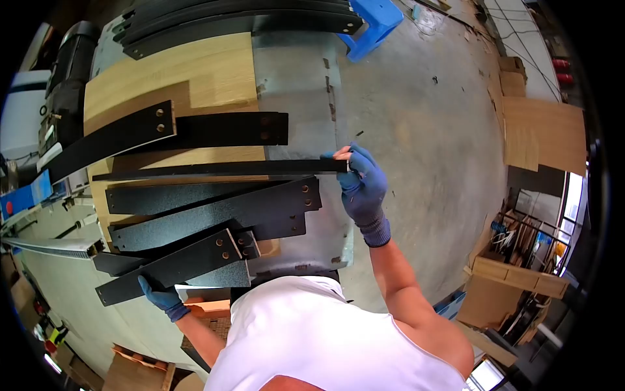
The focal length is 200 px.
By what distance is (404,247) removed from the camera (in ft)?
5.43

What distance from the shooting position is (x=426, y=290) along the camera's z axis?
199.9 cm

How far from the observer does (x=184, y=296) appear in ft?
4.29

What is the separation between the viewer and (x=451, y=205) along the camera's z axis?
70.22 inches

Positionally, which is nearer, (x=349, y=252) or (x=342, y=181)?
(x=342, y=181)

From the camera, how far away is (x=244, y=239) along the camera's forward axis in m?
0.45

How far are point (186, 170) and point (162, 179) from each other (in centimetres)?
7.9

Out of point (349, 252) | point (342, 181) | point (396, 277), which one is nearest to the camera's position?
point (342, 181)

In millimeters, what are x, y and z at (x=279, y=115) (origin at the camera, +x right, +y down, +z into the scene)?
(-42, -168, 424)

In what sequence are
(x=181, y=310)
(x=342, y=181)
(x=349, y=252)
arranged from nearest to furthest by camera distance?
1. (x=342, y=181)
2. (x=181, y=310)
3. (x=349, y=252)

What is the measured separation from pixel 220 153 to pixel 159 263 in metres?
0.31

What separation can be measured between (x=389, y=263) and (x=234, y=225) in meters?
0.34

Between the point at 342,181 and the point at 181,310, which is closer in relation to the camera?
the point at 342,181

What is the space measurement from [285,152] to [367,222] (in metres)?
0.26

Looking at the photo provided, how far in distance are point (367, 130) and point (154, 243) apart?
139.4 cm

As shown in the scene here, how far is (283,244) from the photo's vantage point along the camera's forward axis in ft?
1.75

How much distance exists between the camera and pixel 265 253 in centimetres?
51.0

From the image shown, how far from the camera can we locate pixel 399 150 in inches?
55.99

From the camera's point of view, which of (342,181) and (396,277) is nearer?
(342,181)

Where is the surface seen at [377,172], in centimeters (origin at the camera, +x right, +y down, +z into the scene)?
(11.6, -2.7, 27.8)

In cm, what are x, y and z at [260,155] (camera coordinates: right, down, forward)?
(-8.9, -8.1, 45.6)

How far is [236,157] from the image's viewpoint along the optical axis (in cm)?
44.1

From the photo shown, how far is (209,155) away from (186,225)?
0.17 meters
